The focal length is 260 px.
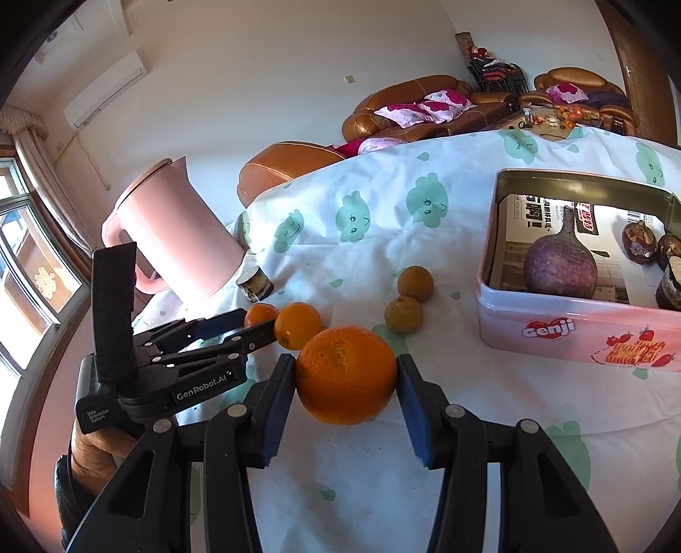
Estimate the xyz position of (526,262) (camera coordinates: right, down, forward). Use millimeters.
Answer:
(106, -18, 124)

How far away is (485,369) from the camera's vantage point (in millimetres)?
130

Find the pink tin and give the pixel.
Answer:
(583,336)

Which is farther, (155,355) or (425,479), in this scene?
(155,355)

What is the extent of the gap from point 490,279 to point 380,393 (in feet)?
0.395

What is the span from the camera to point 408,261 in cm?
22.4

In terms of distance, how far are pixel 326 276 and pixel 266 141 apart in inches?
90.82

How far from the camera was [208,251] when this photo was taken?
34.8 cm

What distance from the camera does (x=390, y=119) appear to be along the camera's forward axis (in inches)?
77.00

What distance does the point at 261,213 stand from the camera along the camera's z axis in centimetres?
37.2

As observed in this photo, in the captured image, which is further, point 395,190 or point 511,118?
point 511,118

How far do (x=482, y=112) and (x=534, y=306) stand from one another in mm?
2906

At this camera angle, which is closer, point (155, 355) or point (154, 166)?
point (155, 355)

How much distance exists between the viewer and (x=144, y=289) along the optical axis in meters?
0.358

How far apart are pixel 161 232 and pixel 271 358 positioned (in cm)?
25.6

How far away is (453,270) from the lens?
0.193 m

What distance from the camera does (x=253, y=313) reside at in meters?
0.209

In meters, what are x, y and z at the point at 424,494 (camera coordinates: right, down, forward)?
(0.040, 0.099, 0.096)

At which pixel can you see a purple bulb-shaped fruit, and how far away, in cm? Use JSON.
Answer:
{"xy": [560, 268], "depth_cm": 10.3}
